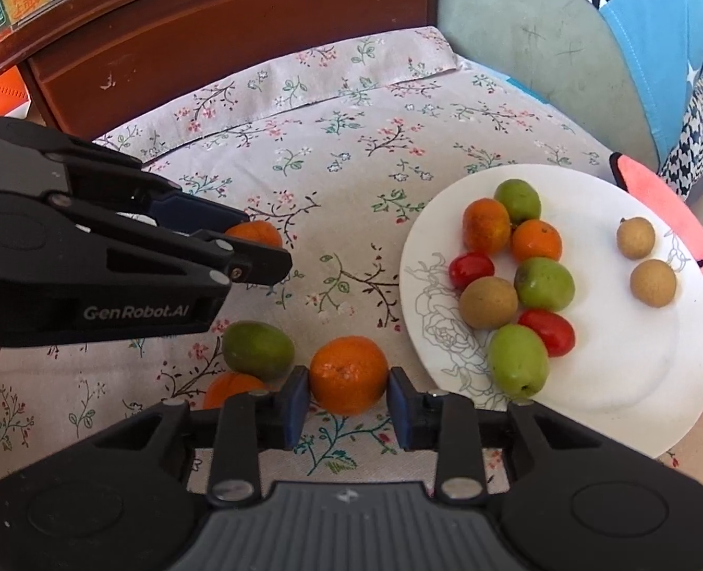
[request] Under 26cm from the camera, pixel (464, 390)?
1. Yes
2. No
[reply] 1
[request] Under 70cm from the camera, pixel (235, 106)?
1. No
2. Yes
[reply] 2
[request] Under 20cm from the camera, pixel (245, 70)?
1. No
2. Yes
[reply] 1
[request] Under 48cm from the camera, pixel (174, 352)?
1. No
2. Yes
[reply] 2
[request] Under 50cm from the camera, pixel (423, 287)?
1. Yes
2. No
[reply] 1
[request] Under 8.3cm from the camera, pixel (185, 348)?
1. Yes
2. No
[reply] 2
